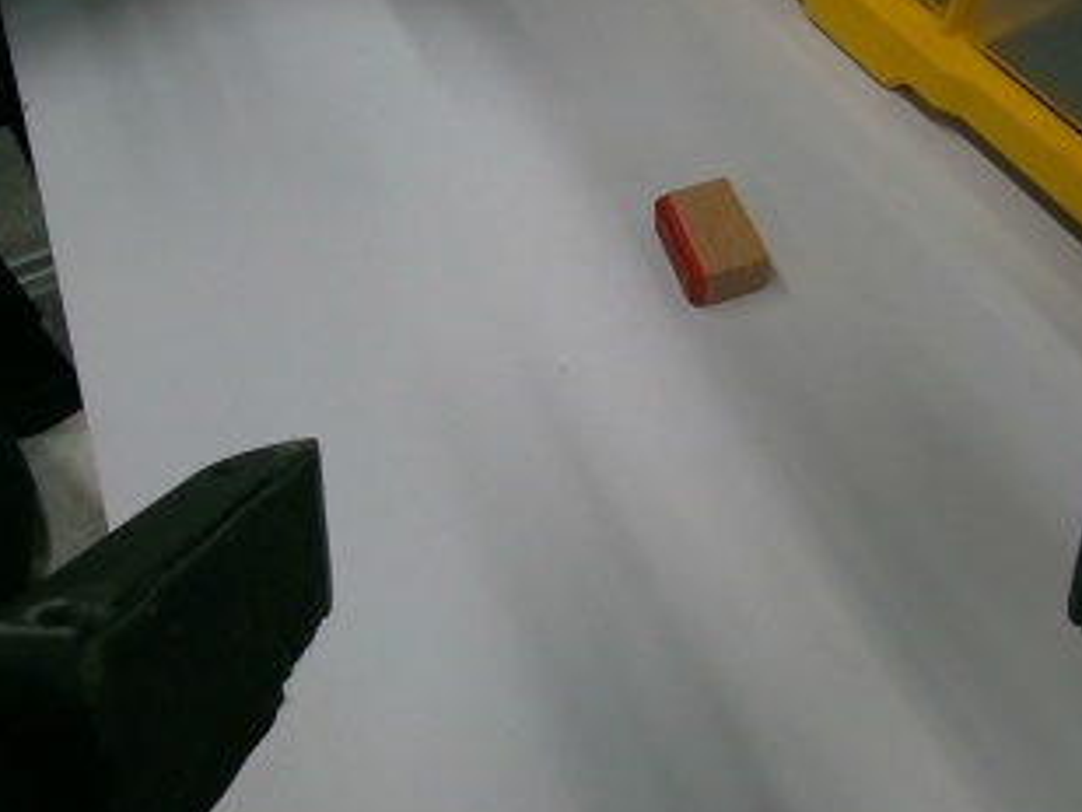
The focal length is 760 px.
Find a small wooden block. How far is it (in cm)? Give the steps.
Pixel: (702, 222)
Endpoints: (688, 192), (736, 296)
Size in pixels = sqrt((736 - 688)^2 + (296 - 192)^2) = 115 px
Real size: about 3.6 cm
Distance from the camera = focal length * real size / size in pixels = 760 * 3.6 / 115 = 23.8 cm
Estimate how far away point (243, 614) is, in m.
0.07
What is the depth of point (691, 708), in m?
0.18
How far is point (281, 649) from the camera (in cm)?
7.8
